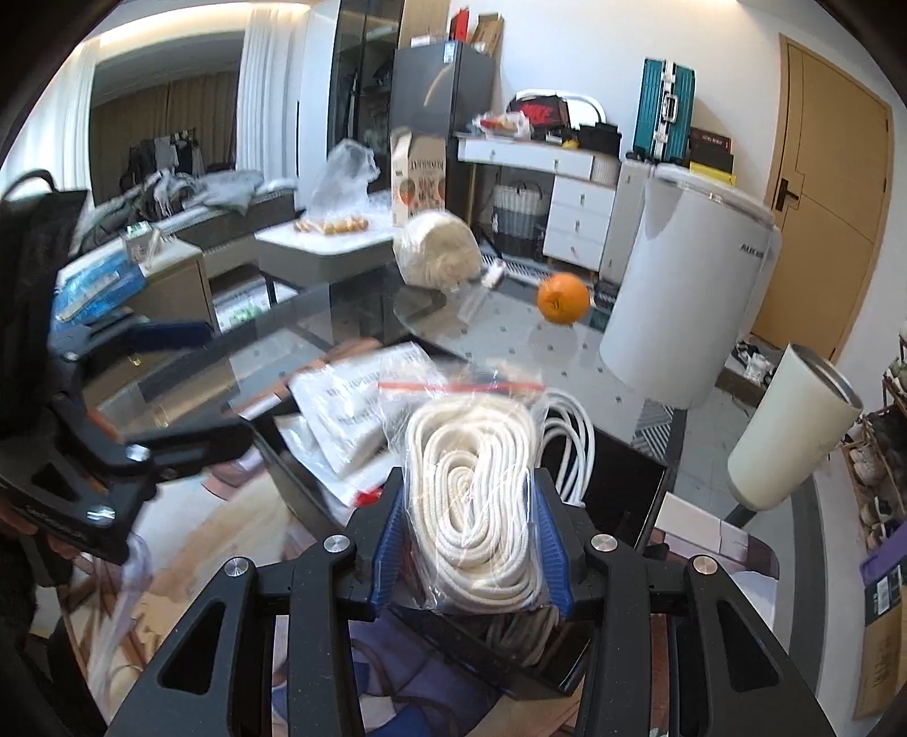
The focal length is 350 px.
* **the orange at <562, 300> measured width (cm):** 6
* **Euclidean the box at <417, 157>–the white appliance at <703, 241> (cm):** 106
* **the box at <417, 157> z-depth (cm):** 96
